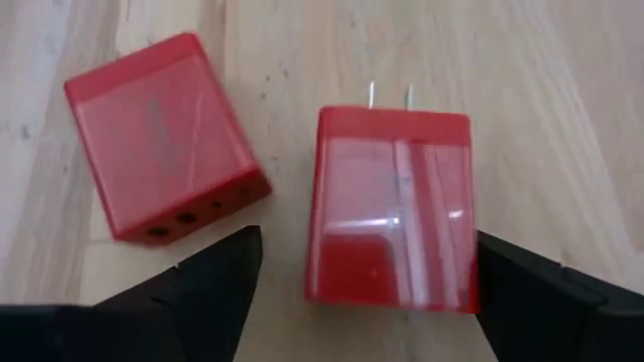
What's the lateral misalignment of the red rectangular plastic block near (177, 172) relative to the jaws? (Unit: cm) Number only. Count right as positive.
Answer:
-5.0
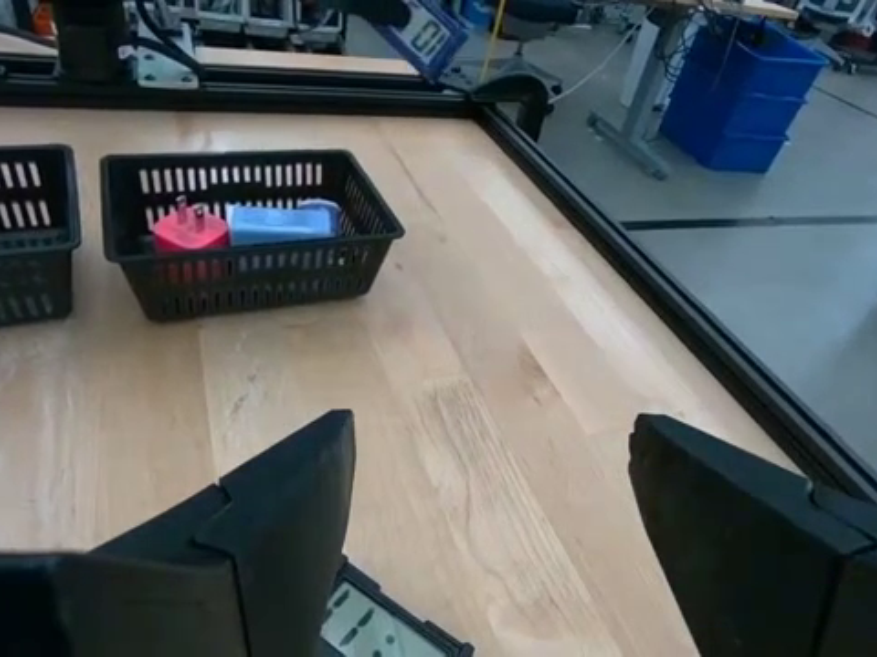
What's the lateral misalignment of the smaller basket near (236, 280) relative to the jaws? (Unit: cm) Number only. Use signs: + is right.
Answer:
-11.6
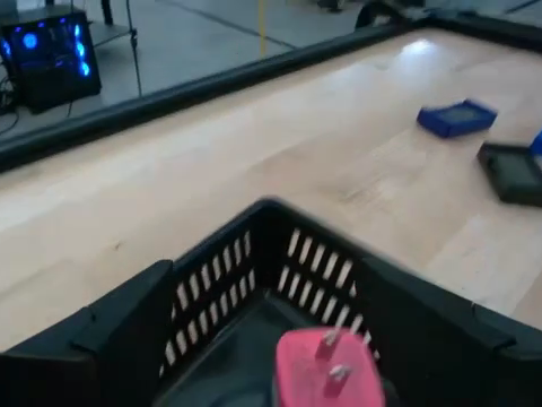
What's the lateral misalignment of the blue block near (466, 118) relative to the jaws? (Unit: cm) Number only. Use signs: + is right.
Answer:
20.4
